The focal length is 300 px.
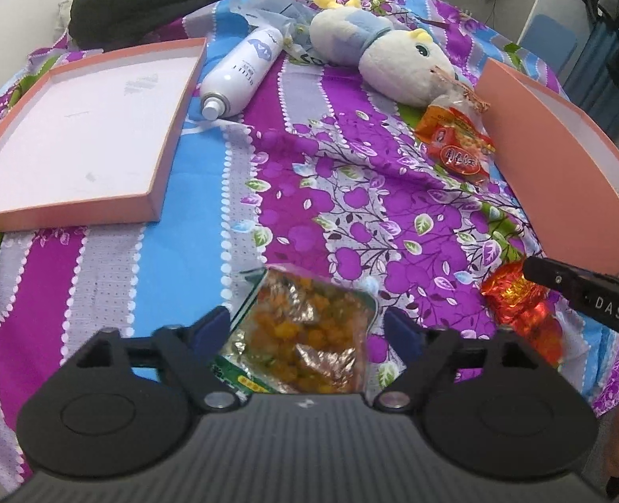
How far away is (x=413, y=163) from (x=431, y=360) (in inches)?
10.42

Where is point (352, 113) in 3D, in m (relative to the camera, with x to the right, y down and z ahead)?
(0.053, -0.171, 0.339)

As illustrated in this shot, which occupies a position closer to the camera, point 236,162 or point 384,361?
point 384,361

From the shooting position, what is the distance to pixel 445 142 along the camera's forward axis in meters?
0.307

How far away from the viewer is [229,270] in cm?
19.9

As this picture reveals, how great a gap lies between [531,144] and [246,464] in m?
0.396

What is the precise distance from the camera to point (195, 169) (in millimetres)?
254

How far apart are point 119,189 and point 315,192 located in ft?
0.588

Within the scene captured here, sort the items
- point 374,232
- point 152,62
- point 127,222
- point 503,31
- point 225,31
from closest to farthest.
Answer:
point 127,222
point 374,232
point 152,62
point 225,31
point 503,31

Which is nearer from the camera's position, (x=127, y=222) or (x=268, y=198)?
(x=127, y=222)

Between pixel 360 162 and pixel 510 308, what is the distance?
0.597 feet

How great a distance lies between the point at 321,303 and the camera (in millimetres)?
149

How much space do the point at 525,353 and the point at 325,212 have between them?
0.195 m

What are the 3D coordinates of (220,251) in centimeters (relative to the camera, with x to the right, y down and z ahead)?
(-6.4, 0.0, 20.7)

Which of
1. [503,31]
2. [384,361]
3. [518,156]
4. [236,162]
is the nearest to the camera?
[384,361]

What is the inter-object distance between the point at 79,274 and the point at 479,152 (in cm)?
43.5

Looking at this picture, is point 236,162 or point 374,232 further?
point 236,162

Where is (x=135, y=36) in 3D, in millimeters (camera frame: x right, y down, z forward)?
(-319, -391, 366)

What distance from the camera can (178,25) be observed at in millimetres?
387

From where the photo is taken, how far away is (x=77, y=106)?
285 millimetres

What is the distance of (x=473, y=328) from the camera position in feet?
0.665

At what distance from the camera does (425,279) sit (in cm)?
22.7

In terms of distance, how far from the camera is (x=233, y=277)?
19.6 cm
